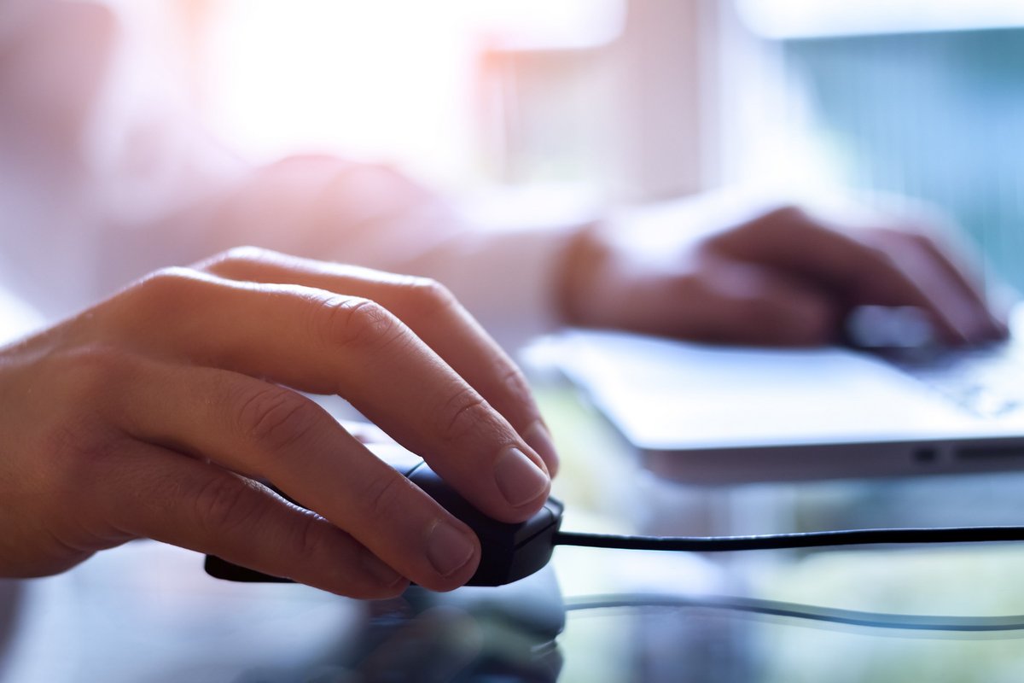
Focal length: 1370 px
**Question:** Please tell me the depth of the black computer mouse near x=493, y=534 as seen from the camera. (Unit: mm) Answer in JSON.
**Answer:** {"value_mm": 368}

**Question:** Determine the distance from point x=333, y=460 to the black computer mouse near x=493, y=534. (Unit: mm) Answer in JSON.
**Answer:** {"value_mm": 47}

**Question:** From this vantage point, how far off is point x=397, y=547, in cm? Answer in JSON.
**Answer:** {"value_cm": 35.6}

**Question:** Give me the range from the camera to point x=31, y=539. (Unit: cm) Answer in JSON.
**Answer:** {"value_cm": 39.9}

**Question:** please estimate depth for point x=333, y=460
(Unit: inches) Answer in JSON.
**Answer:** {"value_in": 14.4}

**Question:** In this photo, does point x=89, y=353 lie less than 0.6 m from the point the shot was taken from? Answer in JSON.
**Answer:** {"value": true}

